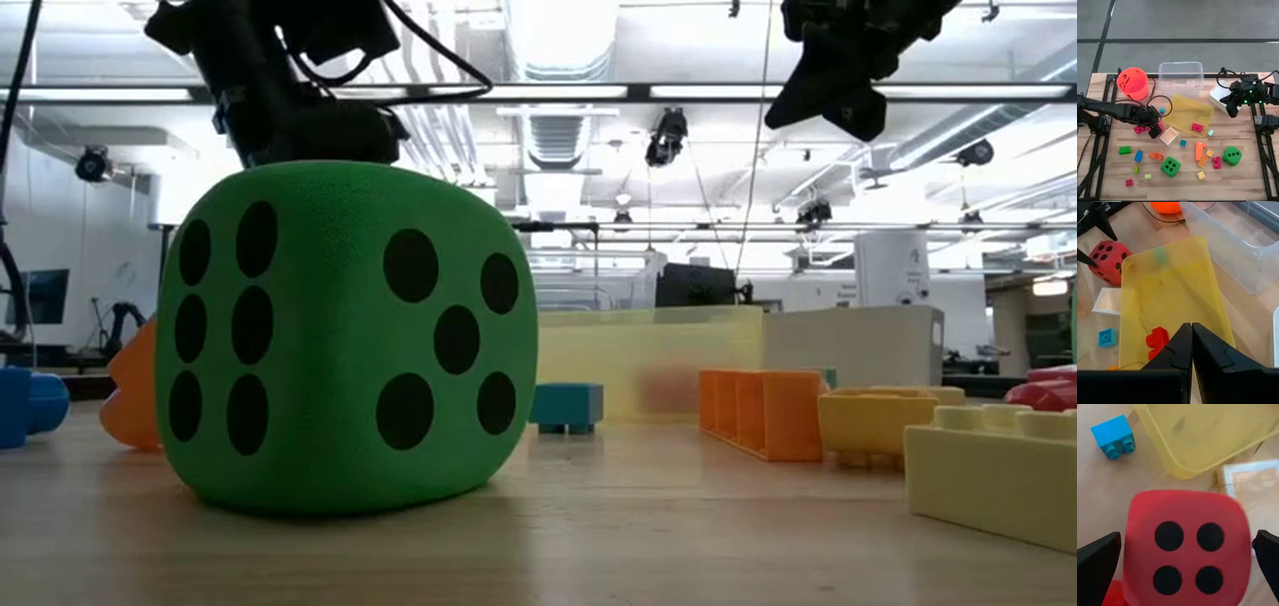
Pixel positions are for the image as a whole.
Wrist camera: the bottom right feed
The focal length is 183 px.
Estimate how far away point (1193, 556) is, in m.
0.09
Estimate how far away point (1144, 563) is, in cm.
9.3
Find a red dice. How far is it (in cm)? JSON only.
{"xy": [1188, 557], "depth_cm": 9.4}
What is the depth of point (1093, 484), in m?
0.18
